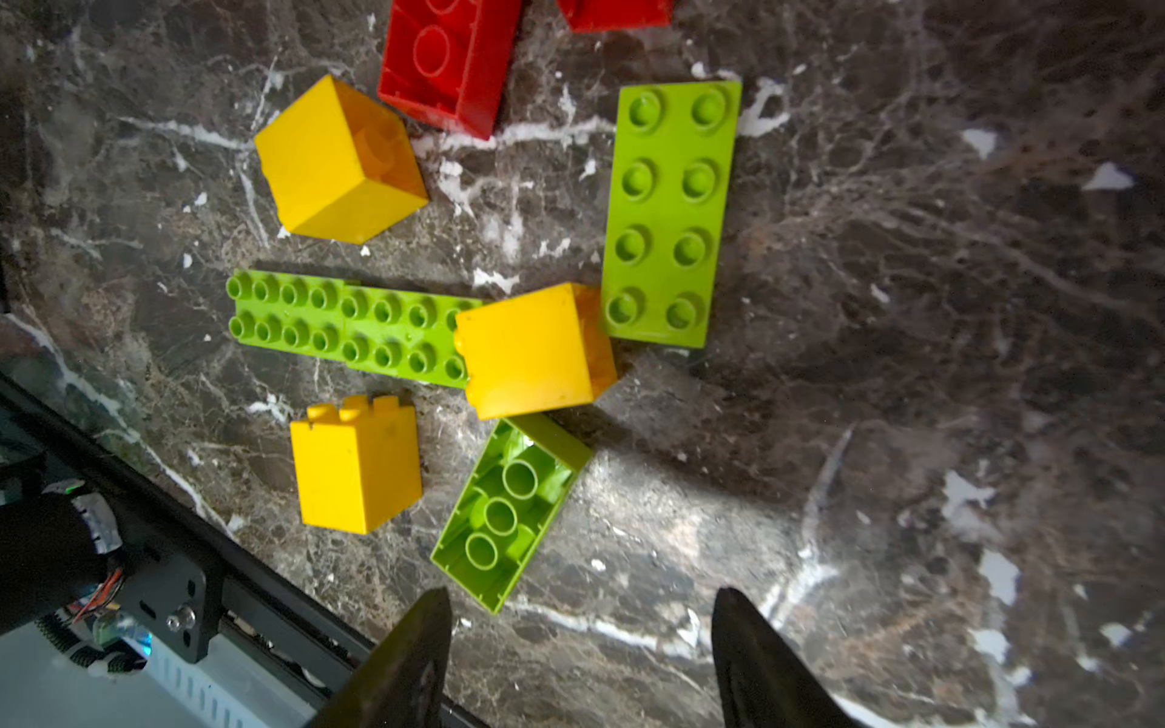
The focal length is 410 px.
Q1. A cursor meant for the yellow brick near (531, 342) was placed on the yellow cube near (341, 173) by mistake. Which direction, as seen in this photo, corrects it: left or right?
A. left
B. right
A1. B

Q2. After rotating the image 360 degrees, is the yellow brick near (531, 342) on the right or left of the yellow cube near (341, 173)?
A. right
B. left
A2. A

